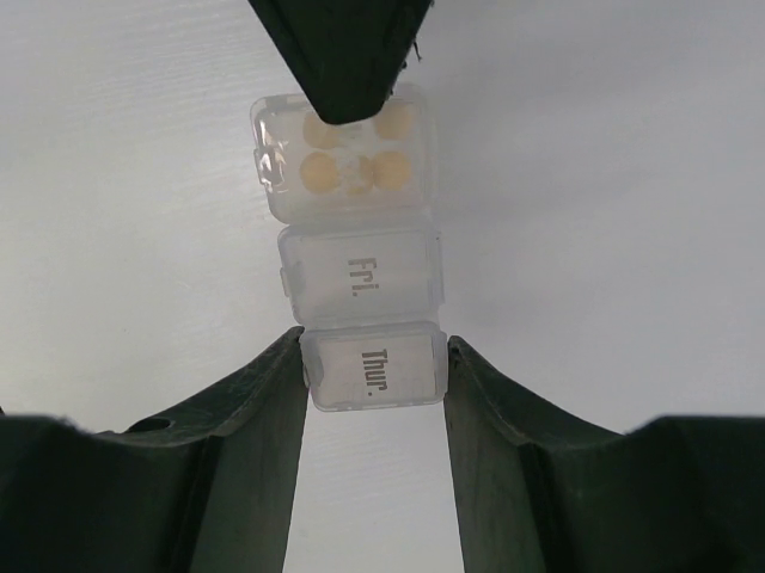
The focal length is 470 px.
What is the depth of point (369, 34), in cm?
7.7
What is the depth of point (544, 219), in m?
0.257
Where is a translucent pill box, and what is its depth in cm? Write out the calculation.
Pixel: (384, 364)
Edges: (305, 372), (446, 361)
Apparent size = √((446 − 305)² + (372 − 361)²) = 141 px
Actual size ≈ 3.8 cm
Distance = focal length × actual size ÷ apparent size = 470 × 3.8 ÷ 141 = 12.7 cm
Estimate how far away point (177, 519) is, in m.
0.060
